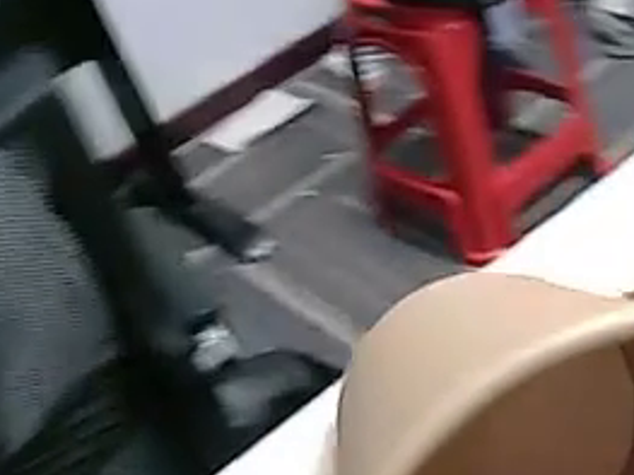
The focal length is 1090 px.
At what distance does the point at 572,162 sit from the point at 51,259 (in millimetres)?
1132

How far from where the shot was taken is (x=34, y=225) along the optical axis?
0.628 metres

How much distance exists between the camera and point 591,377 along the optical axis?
0.181m

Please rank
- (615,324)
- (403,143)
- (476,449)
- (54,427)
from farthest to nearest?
(403,143)
(54,427)
(476,449)
(615,324)

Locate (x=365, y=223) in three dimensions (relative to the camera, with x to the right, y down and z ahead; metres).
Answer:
(0.078, -0.023, 1.783)

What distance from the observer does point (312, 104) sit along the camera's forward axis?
2.088 m

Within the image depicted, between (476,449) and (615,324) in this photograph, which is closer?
(615,324)

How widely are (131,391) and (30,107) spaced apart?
23.4cm

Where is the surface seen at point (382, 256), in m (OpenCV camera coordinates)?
(0.101, 0.030, 1.707)

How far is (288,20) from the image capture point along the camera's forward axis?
2.159 m

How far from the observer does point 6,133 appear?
0.558m

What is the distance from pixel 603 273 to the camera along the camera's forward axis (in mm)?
523

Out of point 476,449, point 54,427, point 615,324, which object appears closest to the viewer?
point 615,324

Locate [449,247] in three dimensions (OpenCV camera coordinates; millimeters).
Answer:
(205, 15, 1688)

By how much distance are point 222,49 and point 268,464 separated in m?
1.694

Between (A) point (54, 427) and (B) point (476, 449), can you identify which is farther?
(A) point (54, 427)

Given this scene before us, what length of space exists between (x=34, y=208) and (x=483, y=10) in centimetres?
94.2

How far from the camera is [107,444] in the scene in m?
0.731

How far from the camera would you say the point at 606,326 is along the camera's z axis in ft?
0.329

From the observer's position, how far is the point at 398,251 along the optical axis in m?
1.704

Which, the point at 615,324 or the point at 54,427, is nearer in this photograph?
the point at 615,324

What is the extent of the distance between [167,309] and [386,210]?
3.623 feet

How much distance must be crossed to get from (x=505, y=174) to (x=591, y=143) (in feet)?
0.586
